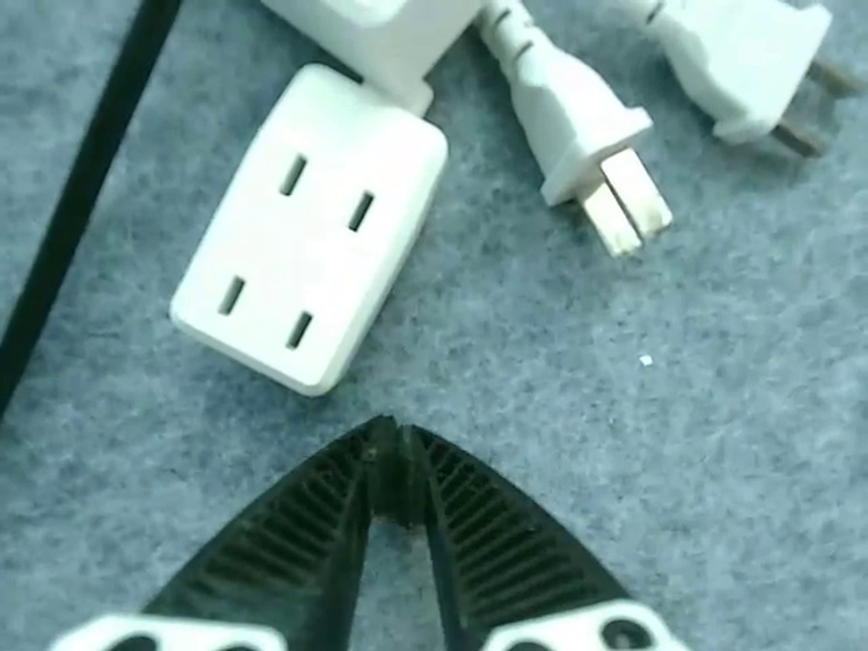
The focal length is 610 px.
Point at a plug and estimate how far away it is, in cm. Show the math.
Position in the image: (303, 251)
Edge pixels: (244, 362), (382, 98)
Apparent size = √((382 - 244)² + (362 - 98)²) = 298 px
True size ≈ 5.0 cm
Depth = focal length × true size / apparent size = 610 × 5.0 / 298 = 10.2 cm
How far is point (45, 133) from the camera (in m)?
0.117
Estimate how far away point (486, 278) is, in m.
0.121
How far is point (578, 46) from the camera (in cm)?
11.9
